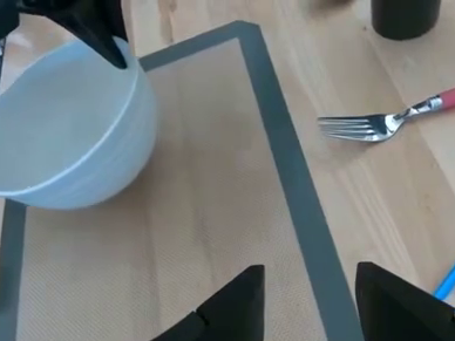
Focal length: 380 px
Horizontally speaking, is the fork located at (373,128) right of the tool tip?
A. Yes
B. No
A.

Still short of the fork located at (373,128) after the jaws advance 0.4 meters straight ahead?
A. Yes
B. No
B.

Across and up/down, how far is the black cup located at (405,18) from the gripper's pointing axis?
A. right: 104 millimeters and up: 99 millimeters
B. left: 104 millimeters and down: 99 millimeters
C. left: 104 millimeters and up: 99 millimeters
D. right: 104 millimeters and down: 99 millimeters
A.

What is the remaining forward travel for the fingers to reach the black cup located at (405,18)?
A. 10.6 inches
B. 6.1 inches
A.

